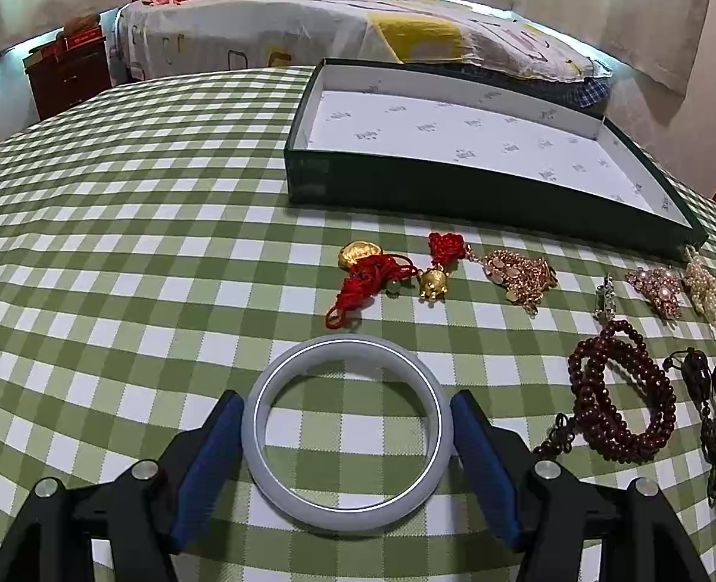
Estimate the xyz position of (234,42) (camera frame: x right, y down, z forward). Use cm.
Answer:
(-28.4, -58.7, 68.1)

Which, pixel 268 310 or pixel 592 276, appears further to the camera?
pixel 592 276

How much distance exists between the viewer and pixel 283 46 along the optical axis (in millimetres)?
585

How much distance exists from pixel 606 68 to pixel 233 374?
190.6 centimetres

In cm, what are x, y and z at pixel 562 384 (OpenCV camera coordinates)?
(9.1, 4.1, 14.1)

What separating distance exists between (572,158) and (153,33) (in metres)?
1.520

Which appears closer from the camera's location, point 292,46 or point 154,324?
point 154,324

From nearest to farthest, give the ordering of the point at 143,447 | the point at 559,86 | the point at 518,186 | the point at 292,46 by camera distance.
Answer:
1. the point at 143,447
2. the point at 518,186
3. the point at 292,46
4. the point at 559,86

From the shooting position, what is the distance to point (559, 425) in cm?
12.2

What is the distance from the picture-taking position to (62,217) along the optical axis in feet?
0.612

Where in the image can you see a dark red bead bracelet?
(620,403)

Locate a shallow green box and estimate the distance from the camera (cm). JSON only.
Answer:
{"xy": [481, 200], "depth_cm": 19.9}

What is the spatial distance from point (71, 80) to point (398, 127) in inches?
80.60

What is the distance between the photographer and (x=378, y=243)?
0.619ft

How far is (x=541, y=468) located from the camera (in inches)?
2.76

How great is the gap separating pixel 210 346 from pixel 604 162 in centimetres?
40.9

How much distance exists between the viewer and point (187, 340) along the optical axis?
0.458 ft

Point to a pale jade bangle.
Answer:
[346, 434]

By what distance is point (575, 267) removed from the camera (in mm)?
195

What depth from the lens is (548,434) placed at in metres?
0.125
